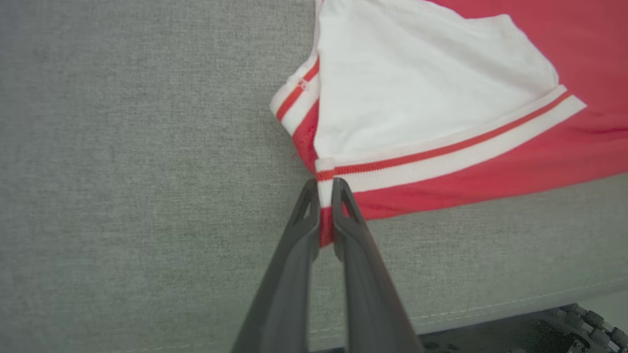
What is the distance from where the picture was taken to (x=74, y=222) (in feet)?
0.35

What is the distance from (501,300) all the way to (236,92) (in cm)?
18.3

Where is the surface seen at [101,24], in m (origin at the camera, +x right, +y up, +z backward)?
(-0.104, 0.074, -0.116)

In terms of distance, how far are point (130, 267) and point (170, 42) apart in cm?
10.7

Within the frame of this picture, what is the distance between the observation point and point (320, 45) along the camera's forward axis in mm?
127

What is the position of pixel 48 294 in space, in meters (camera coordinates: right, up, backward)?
(-0.118, -0.053, -0.106)

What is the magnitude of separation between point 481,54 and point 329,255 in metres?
0.14

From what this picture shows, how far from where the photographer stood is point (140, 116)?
114 millimetres

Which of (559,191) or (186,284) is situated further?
(559,191)

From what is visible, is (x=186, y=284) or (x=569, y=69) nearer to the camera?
(x=186, y=284)

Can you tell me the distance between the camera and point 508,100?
14.3 centimetres

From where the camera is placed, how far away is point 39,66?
0.11 m

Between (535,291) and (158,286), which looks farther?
(535,291)

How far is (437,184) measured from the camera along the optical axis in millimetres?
132

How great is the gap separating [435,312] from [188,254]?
5.10 inches

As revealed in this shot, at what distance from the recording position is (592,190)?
150 mm

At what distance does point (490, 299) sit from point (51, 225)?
223 mm

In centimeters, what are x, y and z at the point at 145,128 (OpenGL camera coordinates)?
(-7.8, 2.2, -11.4)

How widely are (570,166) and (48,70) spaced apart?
0.951ft

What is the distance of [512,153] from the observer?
13.9 centimetres

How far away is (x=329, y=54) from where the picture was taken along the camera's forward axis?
128mm
